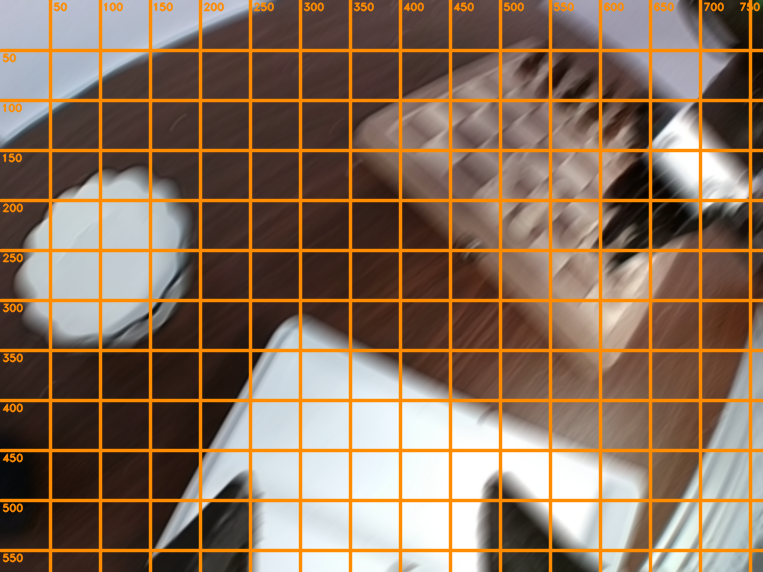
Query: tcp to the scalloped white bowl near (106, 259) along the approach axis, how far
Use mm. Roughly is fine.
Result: 209 millimetres
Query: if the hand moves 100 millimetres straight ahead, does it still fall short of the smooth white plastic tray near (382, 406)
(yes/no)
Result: yes
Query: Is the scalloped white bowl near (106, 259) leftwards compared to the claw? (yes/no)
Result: yes
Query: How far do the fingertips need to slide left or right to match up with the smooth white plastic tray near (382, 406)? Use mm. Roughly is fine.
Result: 8 millimetres right
